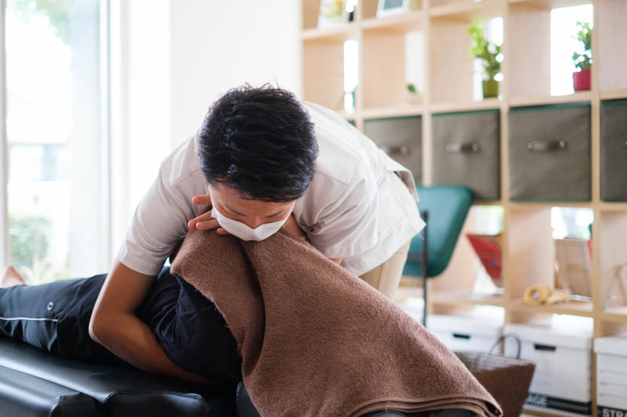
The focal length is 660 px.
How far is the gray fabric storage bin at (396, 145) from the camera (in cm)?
293.9
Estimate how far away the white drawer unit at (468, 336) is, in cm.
272.9
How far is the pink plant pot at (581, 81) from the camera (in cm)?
254.3
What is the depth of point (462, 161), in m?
2.73
